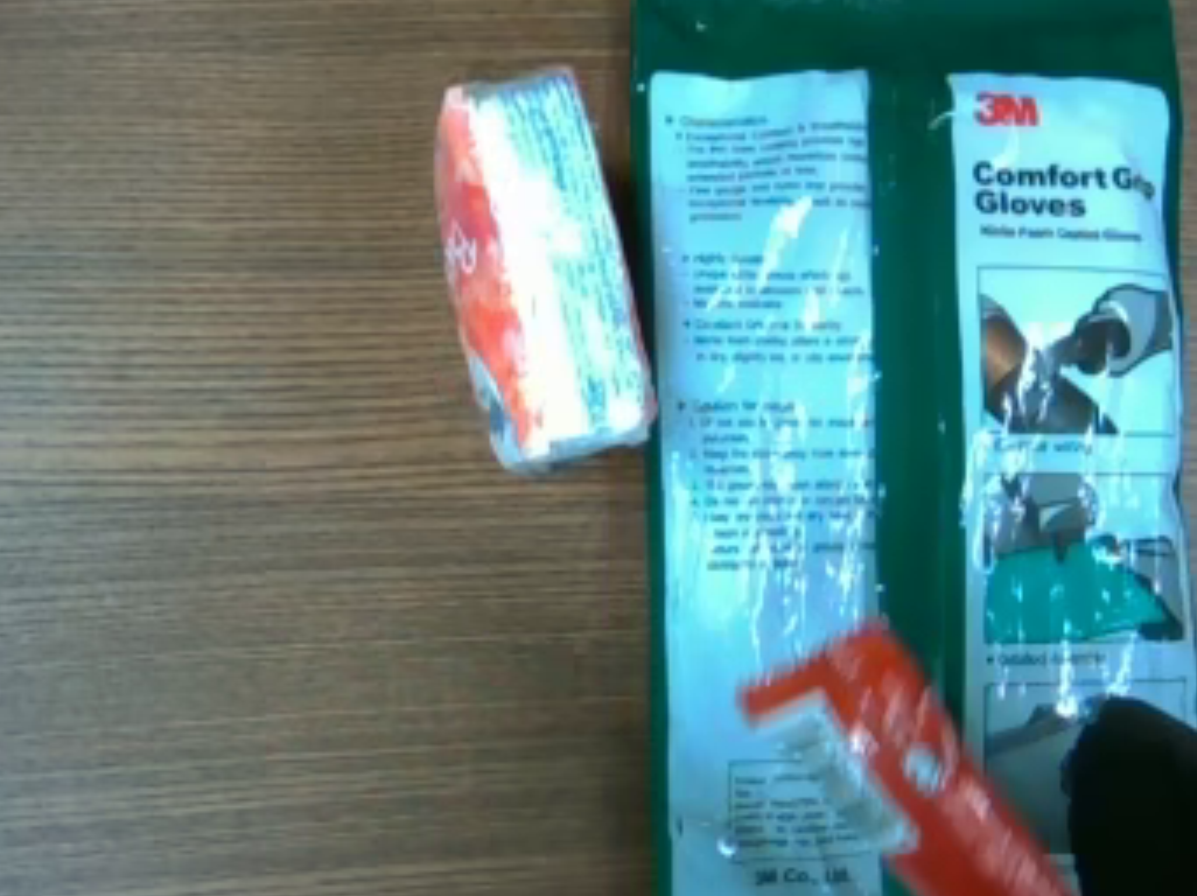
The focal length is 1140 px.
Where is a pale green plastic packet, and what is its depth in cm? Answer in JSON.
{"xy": [904, 99], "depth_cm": 26.6}
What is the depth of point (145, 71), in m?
0.259
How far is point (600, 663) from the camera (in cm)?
25.8
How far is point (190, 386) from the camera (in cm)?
25.4
